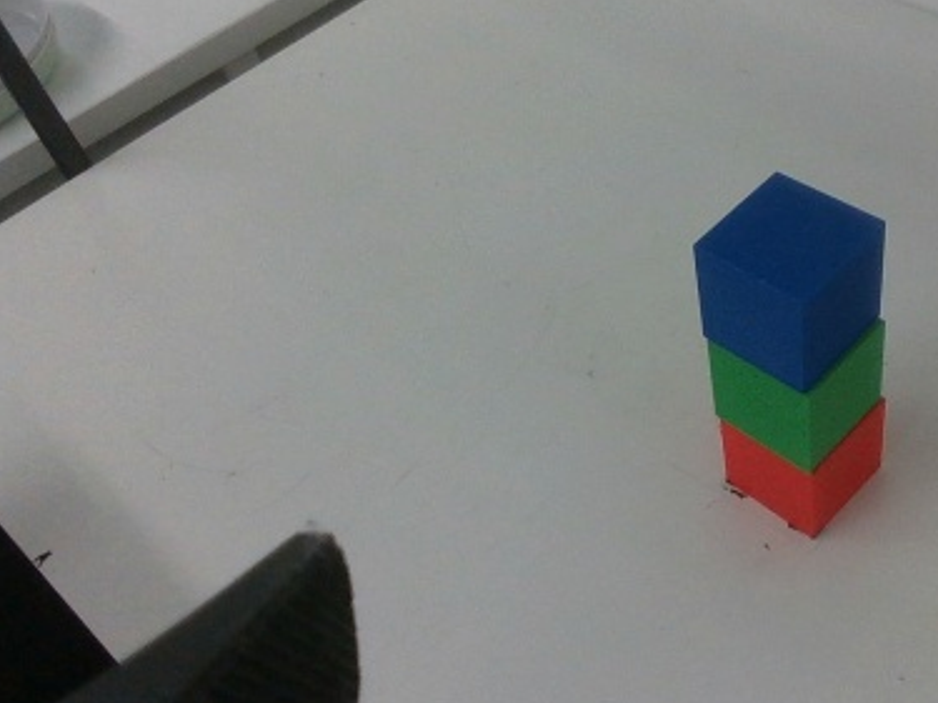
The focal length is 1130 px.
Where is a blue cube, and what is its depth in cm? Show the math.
Location: (794, 248)
Endpoints: (710, 230), (872, 325)
Size in the image = √((872 − 710)² + (325 − 230)²) = 188 px
Physical size ≈ 7.2 cm
Depth = focal length × physical size / size in the image = 1130 × 7.2 / 188 = 43.3 cm
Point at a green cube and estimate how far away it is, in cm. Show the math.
Location: (799, 421)
Endpoints: (718, 413), (879, 391)
Size in the image = √((879 − 718)² + (413 − 391)²) = 162 px
Physical size ≈ 6.6 cm
Depth = focal length × physical size / size in the image = 1130 × 6.6 / 162 = 46.0 cm
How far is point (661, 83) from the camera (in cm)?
72.4
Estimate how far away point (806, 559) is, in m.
0.482
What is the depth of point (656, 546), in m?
0.495
